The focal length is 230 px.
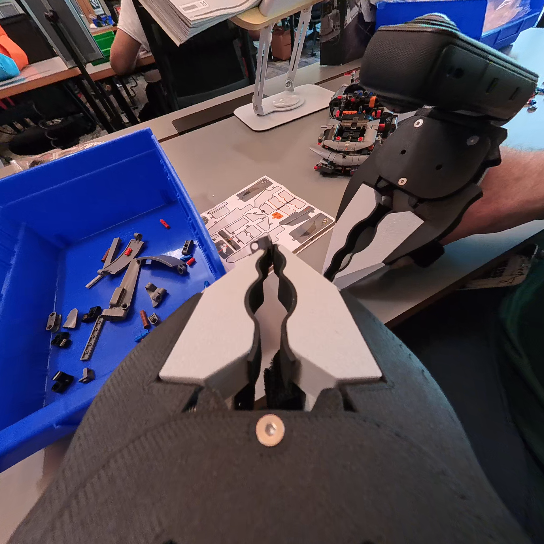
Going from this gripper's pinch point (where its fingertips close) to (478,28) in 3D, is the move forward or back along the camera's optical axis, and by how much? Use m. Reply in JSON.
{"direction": "forward", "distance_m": 0.312}

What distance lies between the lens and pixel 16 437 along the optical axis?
0.465 feet

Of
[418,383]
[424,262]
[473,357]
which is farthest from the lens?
[473,357]

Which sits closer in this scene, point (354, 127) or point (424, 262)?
point (424, 262)

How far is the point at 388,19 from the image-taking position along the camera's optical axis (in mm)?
590

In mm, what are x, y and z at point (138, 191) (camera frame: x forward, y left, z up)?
(340, 199, 120)

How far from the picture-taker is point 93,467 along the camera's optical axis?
47 mm

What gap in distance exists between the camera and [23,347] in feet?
0.706

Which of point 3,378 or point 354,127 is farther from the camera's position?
point 354,127

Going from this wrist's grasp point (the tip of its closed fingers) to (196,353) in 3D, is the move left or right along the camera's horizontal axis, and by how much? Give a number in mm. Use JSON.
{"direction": "left", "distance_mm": 23}

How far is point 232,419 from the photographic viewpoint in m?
0.051

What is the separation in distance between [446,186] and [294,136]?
1.199ft

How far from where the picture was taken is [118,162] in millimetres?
307

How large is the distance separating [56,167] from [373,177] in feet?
1.203

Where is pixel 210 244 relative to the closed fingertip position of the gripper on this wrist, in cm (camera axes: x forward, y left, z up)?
(0.8, 4.4, 0.4)

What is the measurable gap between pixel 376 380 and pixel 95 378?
0.837 feet

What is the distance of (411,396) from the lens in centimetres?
5.9

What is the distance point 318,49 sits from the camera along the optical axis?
3.322 m

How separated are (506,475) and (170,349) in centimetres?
29.8

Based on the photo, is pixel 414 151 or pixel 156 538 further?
pixel 414 151

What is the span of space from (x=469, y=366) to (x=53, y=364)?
41.8 centimetres

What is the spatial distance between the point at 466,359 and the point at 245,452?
0.925 feet

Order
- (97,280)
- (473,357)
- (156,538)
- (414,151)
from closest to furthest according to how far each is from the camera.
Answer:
(156,538)
(414,151)
(473,357)
(97,280)

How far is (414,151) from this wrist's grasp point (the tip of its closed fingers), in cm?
13.0

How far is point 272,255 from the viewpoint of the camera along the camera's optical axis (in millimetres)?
133

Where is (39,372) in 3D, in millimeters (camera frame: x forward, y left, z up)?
(216, 221, -95)

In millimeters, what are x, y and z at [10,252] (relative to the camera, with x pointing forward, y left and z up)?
(259, 297, 22)
